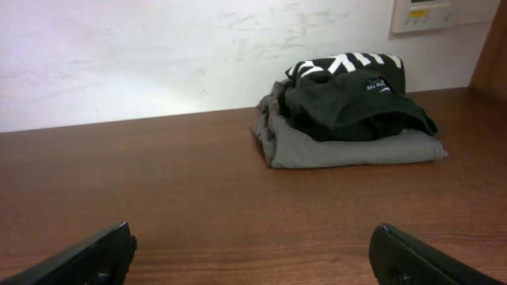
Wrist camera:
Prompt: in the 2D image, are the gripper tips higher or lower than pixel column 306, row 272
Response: higher

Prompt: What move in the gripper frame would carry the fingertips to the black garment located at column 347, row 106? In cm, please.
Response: right by 14.5, down by 4.2, forward by 30.9

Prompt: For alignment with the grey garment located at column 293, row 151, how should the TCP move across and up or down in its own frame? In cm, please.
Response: right by 6.2, down by 10.3

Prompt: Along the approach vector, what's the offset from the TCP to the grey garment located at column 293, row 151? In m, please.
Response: 0.275

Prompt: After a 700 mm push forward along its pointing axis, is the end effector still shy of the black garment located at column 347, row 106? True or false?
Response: false

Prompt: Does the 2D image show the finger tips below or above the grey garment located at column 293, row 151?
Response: below

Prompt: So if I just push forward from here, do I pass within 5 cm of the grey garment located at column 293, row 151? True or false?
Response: false

